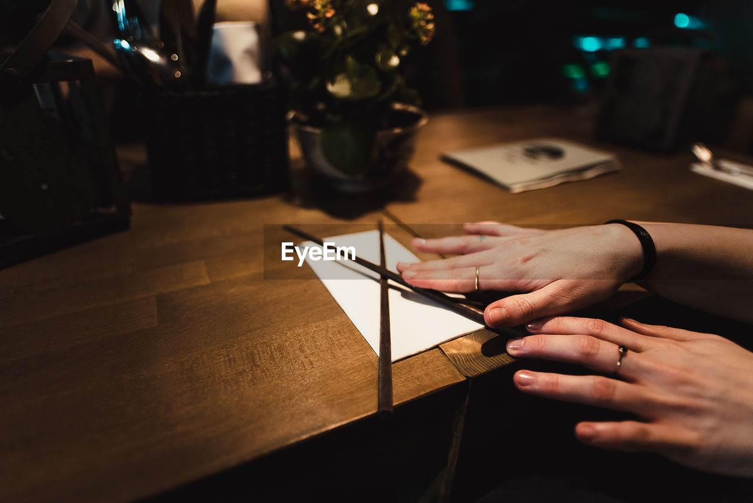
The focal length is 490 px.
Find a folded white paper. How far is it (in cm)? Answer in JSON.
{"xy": [403, 303], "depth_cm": 39.7}
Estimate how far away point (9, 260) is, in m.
0.434
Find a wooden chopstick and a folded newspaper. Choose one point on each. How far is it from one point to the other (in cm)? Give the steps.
Wooden chopstick: at (403, 282), depth ≈ 41.1 cm
Folded newspaper: at (534, 162), depth ≈ 68.2 cm
Difference across the image ≈ 24.8 cm
Depth difference = 68.2 - 41.1 = 27.1 cm
Total distance = √(difference across the image² + depth difference²) = √(24.8² + 27.1²) = 36.7 cm
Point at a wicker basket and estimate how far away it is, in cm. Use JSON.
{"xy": [217, 142], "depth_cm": 54.6}
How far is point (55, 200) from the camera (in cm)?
44.7
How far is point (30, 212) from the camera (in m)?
0.435
